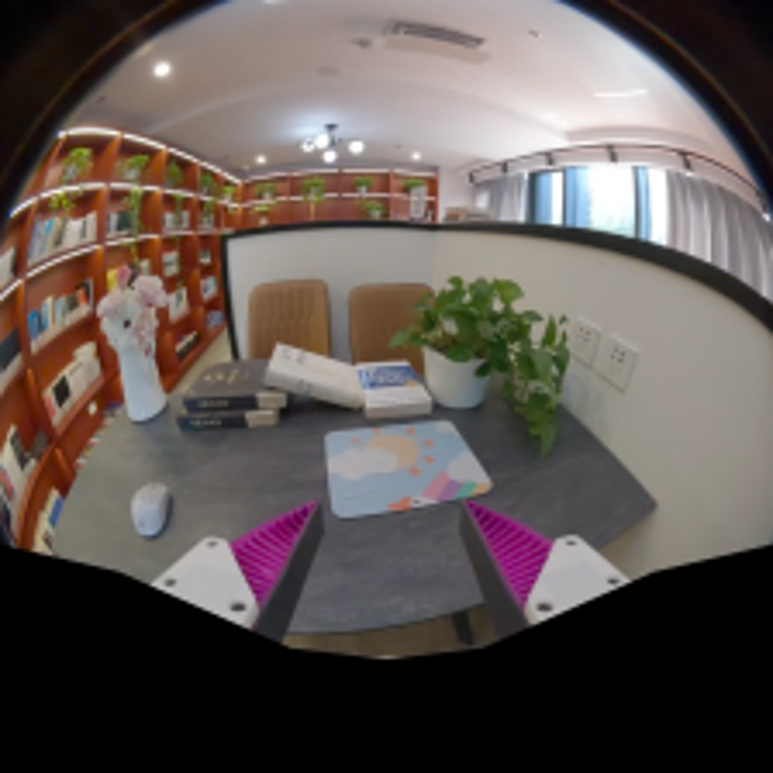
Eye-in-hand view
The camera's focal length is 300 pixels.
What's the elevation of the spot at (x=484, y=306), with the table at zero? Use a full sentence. Measured up from the table, the spot at (x=484, y=306) is at 0.241 m.
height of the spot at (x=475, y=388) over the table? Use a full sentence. Measured up from the table, the spot at (x=475, y=388) is at 0.054 m.
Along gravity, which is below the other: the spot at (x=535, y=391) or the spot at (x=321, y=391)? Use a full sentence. The one that's lower is the spot at (x=321, y=391).
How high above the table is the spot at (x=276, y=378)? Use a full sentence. Relative to the table, the height of the spot at (x=276, y=378) is 0.087 m.
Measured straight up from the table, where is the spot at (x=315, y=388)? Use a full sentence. Relative to the table, the height of the spot at (x=315, y=388) is 0.060 m.
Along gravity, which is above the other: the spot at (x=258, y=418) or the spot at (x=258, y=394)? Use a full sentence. The one that's higher is the spot at (x=258, y=394).
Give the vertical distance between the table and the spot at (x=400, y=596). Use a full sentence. The spot at (x=400, y=596) is 0.000 m above the table.
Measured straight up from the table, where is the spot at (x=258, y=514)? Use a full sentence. Relative to the table, the height of the spot at (x=258, y=514) is 0.000 m.
